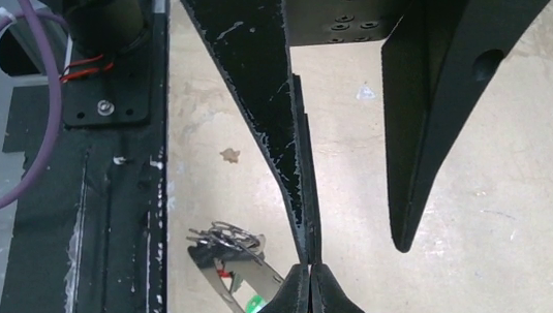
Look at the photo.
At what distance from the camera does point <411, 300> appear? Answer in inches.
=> 13 inches
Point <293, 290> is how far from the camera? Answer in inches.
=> 4 inches
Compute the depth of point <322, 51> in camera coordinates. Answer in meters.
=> 0.44 meters
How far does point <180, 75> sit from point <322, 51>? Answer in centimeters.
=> 14 centimeters
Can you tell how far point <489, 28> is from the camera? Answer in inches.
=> 4 inches
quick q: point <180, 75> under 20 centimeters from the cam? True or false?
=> False
